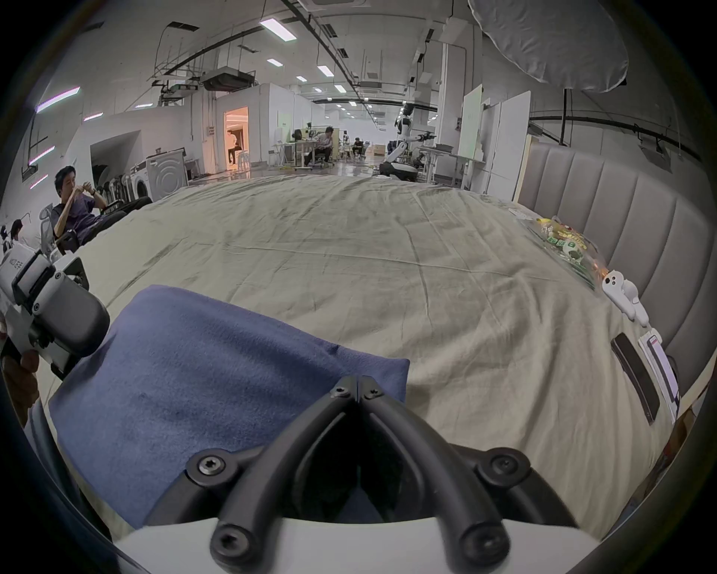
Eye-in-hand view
Q1. Guess how far pixel <386, 130> is from the lens. Measure in centimeters.
A1. 552 cm

Q2. Who's farther from the camera here, pixel <357, 338> or pixel <440, 140>?
A2. pixel <440, 140>

Q3. What is the true 3D distance from pixel <324, 310> to pixel <357, 338>, in centimeters?
A3. 4 cm

Q4. At what distance from the camera does pixel <396, 164> appear, in centimeters?
A4. 342 cm

Q5. Checking: how far is pixel <471, 181> from my camera right now, in centimeters?
A5. 345 cm

Q6. Camera-wise, pixel <324, 310> or pixel <363, 110>, which is closer?
A6. pixel <324, 310>

Q7. Report the point-to-point distance between pixel <363, 110> and pixel <440, 140>. Measure in centimeters.
A7. 302 cm

